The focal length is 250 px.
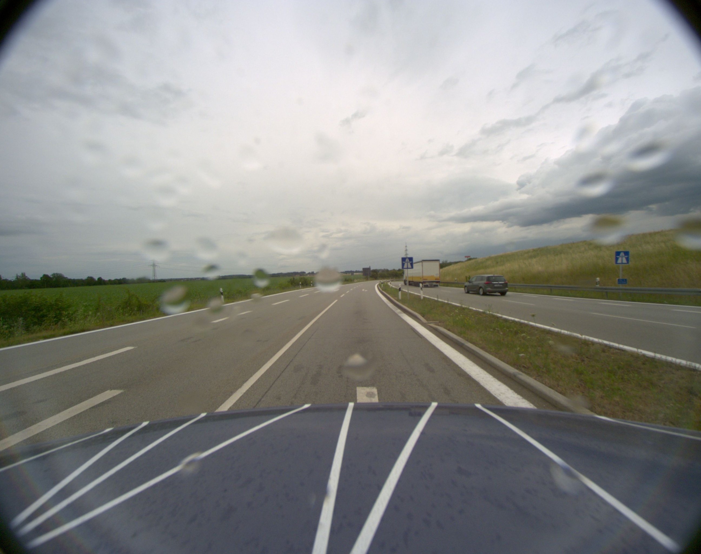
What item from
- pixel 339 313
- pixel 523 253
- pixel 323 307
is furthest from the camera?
pixel 523 253

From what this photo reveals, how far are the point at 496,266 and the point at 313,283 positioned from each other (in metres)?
34.0

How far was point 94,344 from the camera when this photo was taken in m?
6.89

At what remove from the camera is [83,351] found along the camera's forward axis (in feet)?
20.1

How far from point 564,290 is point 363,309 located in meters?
19.7

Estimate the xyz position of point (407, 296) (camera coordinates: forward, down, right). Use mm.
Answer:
(19579, 1348, 4433)

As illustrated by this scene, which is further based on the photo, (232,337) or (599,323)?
(599,323)

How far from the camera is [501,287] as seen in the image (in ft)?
57.3

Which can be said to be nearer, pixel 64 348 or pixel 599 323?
pixel 64 348

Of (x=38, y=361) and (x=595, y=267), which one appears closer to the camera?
(x=38, y=361)

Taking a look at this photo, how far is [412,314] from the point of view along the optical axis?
33.0 ft

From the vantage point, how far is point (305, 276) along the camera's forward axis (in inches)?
1835

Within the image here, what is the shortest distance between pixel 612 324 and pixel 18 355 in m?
16.8

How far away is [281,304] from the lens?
50.3 feet

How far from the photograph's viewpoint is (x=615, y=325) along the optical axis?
7737mm

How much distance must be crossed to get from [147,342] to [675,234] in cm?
5109

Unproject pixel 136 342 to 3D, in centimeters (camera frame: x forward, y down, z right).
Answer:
(681, 172, -596)

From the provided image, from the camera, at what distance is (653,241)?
2839 cm

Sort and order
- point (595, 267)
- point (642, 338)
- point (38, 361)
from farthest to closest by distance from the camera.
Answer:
point (595, 267) > point (642, 338) > point (38, 361)

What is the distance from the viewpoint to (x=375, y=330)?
7589 mm

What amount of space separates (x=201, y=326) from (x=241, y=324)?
1.34 m

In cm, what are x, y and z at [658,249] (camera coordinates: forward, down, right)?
(2434, -299, 3035)

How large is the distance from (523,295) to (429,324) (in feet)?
53.3
